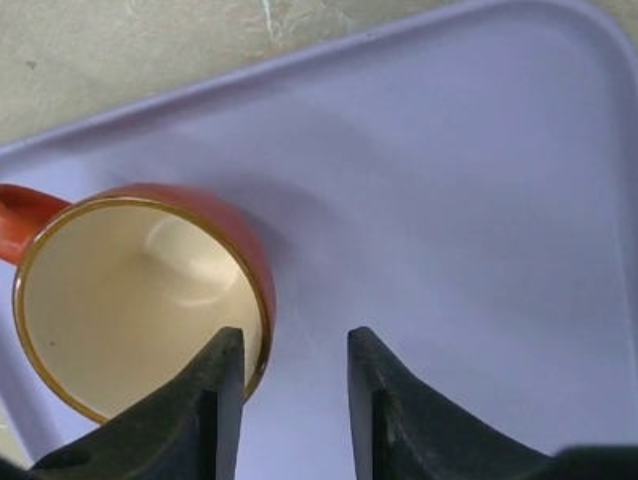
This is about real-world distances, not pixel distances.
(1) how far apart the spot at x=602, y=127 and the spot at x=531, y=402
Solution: 92 millimetres
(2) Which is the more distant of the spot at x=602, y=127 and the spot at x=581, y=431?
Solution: The spot at x=581, y=431
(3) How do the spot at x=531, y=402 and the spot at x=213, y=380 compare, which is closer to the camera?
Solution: The spot at x=213, y=380
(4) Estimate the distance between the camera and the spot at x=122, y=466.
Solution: 69 millimetres
